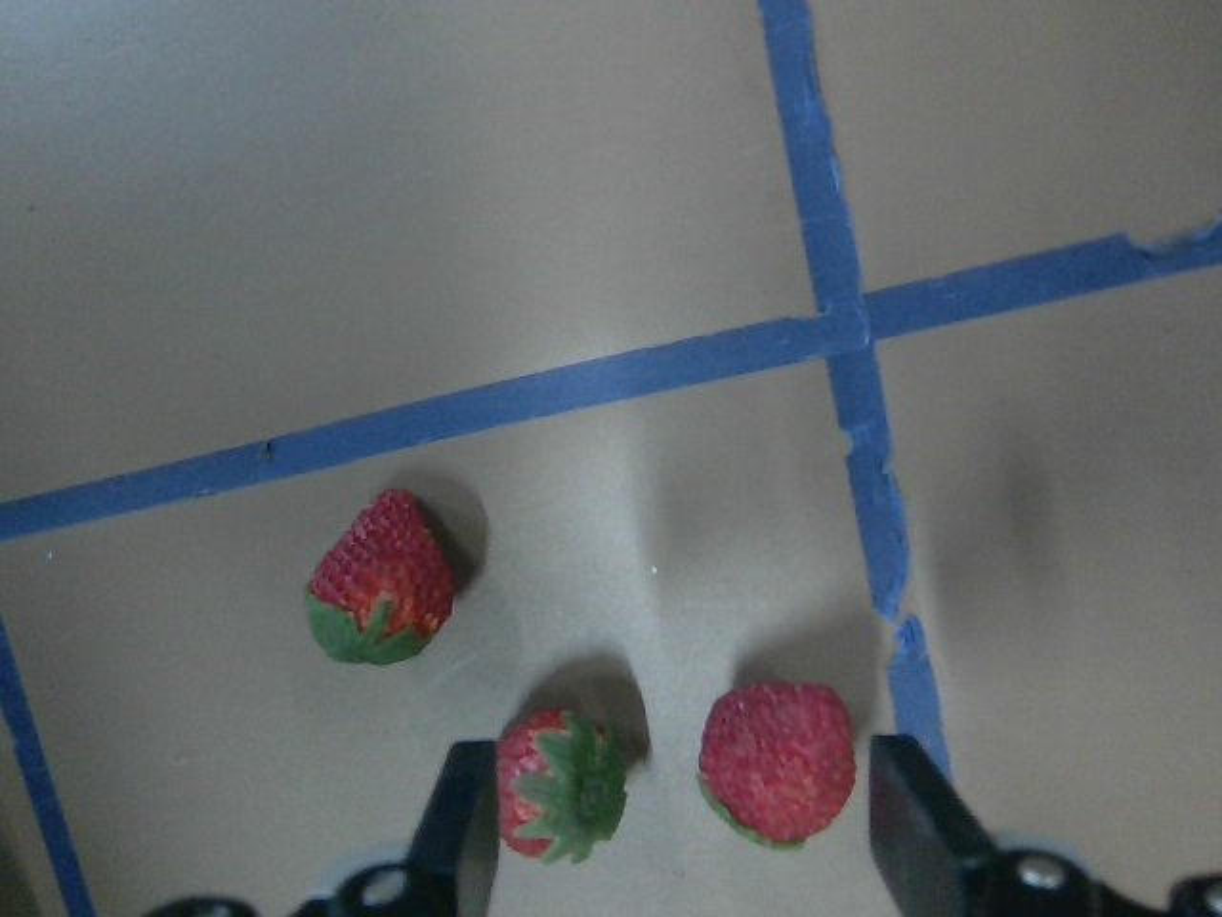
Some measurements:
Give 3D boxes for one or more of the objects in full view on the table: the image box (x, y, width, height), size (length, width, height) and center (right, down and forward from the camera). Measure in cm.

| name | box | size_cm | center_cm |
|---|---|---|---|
| red strawberry | [306, 489, 148, 176] | [3.0, 2.8, 2.9] | [-4.7, 2.7, 19.7] |

